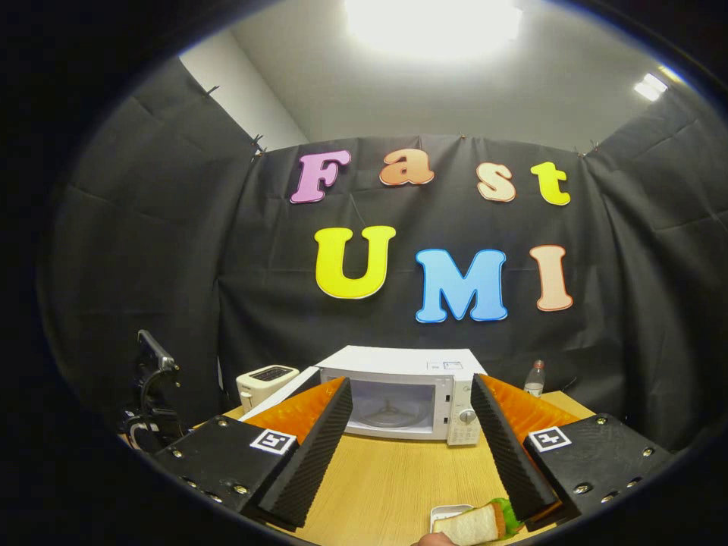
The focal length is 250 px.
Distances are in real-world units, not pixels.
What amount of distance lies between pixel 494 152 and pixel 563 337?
0.998 metres

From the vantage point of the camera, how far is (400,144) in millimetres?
1018

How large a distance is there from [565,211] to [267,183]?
4.753ft

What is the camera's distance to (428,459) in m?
0.384

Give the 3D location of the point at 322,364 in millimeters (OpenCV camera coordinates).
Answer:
(-110, 253, 559)

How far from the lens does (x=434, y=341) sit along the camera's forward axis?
80.2cm

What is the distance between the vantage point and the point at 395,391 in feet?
1.816

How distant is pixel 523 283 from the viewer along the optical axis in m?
0.763

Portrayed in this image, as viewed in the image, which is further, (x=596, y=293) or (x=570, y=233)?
(x=570, y=233)

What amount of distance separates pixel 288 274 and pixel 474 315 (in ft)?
2.435

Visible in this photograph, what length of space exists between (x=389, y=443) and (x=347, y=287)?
611 mm

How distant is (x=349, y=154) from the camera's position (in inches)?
41.77

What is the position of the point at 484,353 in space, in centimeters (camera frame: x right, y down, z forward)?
(42.5, 33.1, 74.9)

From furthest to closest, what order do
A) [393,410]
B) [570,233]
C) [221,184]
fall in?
1. [221,184]
2. [570,233]
3. [393,410]

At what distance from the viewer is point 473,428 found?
0.404 metres

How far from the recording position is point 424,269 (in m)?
0.863

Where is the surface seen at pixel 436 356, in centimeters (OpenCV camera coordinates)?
(20.0, 27.4, 63.3)

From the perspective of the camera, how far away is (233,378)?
899 millimetres

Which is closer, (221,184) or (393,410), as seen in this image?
(393,410)

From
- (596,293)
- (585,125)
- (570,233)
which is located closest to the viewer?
(596,293)

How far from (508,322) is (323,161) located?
3.806 ft

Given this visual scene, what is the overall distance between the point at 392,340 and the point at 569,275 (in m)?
0.764

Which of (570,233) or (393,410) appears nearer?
(393,410)
